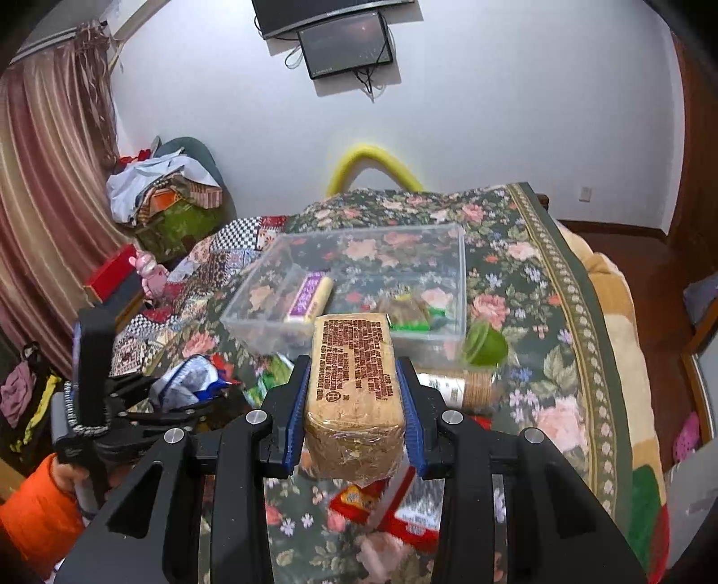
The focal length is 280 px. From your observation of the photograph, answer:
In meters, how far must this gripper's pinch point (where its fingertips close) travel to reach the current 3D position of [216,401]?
0.158

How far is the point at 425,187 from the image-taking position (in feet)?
4.440

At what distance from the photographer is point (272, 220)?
942mm

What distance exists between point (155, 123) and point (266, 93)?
908 millimetres

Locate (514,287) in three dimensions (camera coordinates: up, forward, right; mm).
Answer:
(13, 312, 209)

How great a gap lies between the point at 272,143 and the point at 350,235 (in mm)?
1312

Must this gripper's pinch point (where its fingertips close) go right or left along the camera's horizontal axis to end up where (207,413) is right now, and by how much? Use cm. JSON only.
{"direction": "left", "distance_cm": 12.4}

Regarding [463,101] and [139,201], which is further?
[139,201]

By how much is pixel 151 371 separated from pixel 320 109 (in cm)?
133.2

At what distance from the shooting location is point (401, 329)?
22.7 centimetres

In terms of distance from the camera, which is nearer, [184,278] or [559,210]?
[184,278]

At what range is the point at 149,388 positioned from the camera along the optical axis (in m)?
0.215

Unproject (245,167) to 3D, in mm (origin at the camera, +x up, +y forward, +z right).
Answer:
(776, 1443, -629)

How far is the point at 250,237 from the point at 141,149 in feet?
5.088

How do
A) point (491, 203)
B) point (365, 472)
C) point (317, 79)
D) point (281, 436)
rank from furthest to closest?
point (317, 79) → point (491, 203) → point (365, 472) → point (281, 436)

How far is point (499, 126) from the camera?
1.021m

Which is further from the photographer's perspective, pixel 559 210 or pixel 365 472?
pixel 559 210

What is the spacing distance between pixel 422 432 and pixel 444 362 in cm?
17.1

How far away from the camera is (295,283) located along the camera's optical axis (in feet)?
1.379

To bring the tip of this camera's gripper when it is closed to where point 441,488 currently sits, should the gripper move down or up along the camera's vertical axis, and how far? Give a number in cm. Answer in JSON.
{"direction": "down", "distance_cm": 10.0}

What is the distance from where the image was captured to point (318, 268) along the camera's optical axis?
0.416 metres

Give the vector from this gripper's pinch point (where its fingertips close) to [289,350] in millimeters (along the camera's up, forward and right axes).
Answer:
(-22, 172, -70)

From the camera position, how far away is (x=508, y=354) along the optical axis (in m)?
0.249

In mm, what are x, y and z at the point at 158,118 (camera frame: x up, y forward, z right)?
(1204, 1232, -1291)

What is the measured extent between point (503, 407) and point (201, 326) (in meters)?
0.433

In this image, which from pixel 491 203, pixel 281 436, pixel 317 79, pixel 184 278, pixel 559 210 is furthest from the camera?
pixel 559 210

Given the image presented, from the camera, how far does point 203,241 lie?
3.539 feet
